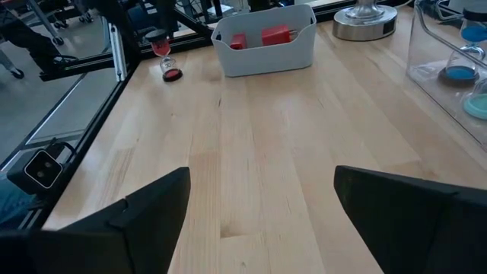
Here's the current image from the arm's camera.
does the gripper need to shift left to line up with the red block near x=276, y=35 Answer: no
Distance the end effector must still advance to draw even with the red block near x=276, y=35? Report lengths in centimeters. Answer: That'd be 42.2 cm.
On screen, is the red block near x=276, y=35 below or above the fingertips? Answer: The red block near x=276, y=35 appears above the fingertips in the picture.
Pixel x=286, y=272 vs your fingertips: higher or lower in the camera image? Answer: Pixel x=286, y=272 is lower in the camera image.
